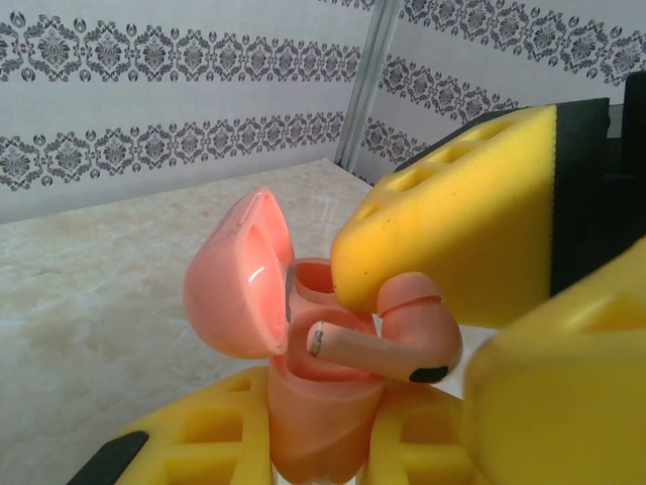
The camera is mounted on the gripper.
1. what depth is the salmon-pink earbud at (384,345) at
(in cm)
6.6 centimeters
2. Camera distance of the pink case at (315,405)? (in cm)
6.3 centimeters
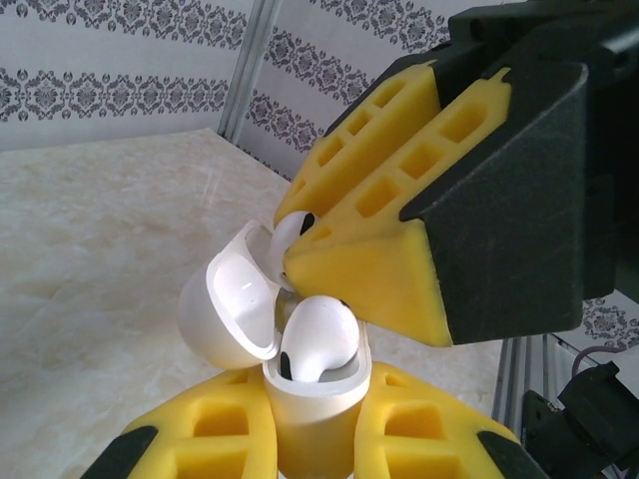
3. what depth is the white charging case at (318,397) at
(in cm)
6.8 centimeters
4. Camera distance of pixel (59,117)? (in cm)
57.4 centimeters
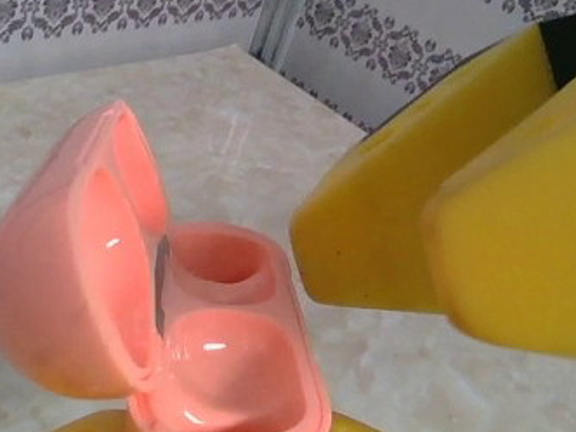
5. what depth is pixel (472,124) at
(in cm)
12.1 centimeters
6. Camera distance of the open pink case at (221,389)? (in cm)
7.7 centimeters
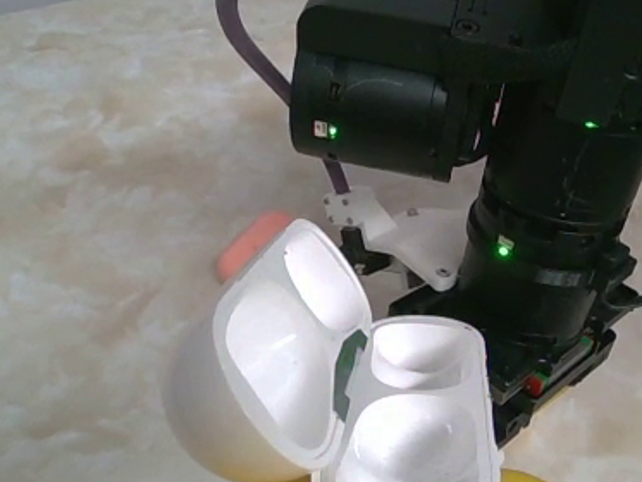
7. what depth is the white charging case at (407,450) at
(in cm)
8.0 centimeters
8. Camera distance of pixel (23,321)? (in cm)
40.1 centimeters
